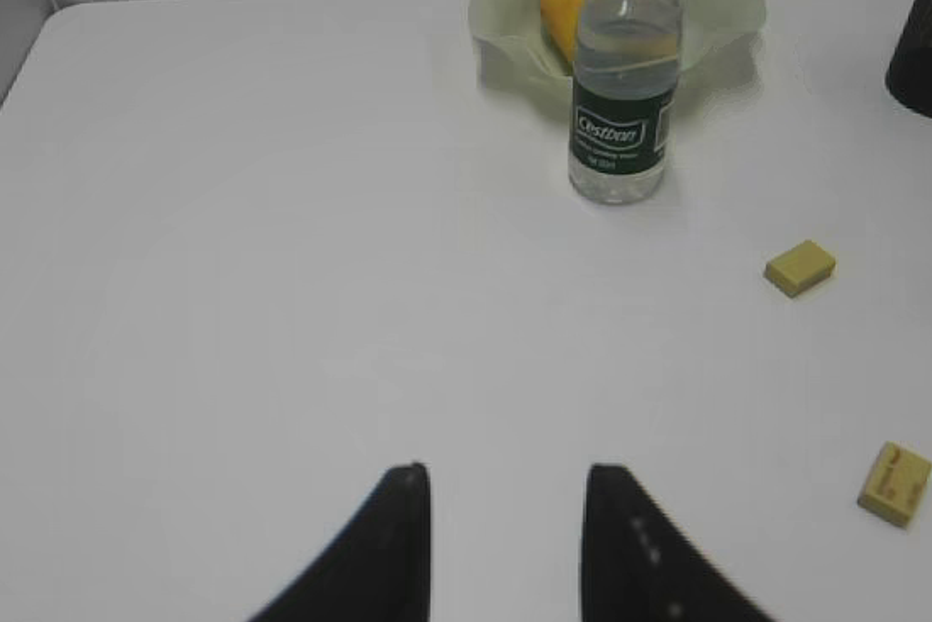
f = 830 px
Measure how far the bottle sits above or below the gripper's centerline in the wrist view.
up: 5.6 cm
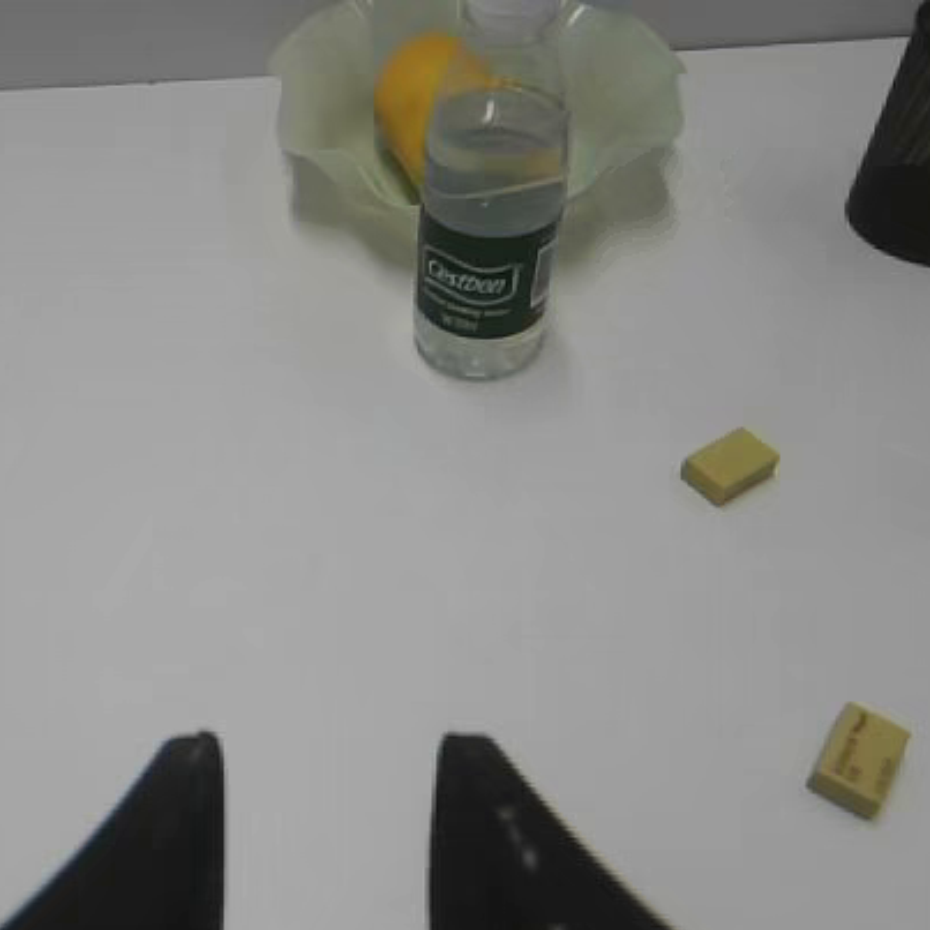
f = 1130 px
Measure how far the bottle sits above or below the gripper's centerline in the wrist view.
up: 5.4 cm
